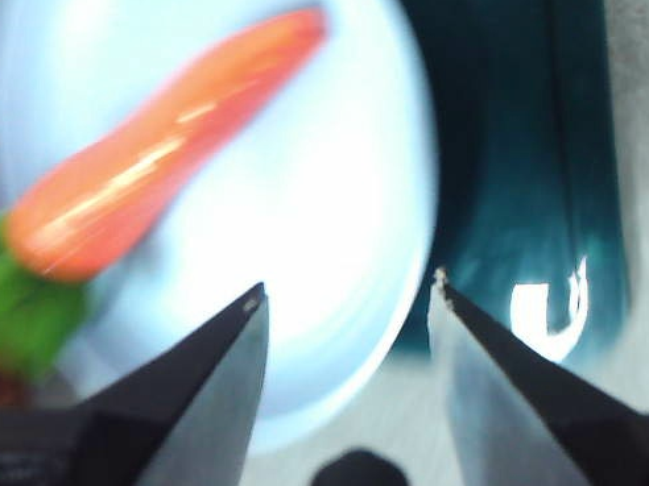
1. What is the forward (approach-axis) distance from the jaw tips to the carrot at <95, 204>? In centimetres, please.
Still 9.7 cm.
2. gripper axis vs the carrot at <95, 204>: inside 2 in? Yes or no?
no
